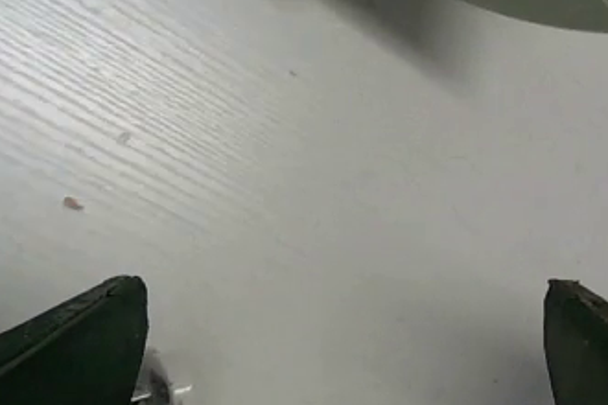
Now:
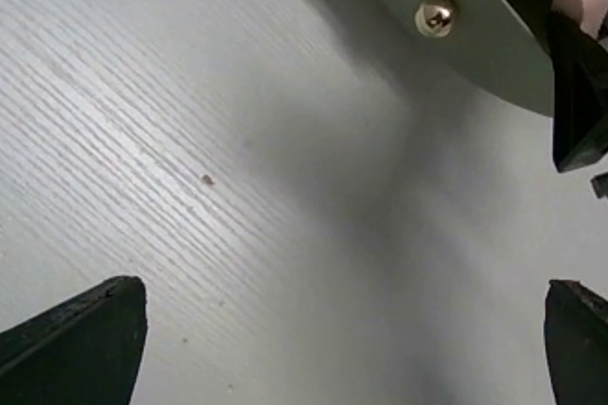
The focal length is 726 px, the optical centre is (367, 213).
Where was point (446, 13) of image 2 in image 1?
out of view
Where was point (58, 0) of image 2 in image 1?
out of view
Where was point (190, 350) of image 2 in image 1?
out of view
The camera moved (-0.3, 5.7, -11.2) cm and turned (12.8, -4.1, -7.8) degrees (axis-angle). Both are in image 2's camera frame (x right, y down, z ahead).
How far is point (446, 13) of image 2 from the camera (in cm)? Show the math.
In image 1: out of view, so can't triangulate
Depth by eye ≈ 36.7 cm
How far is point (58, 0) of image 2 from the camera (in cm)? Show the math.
In image 1: out of view, so can't triangulate
Depth by eye ≈ 32.7 cm
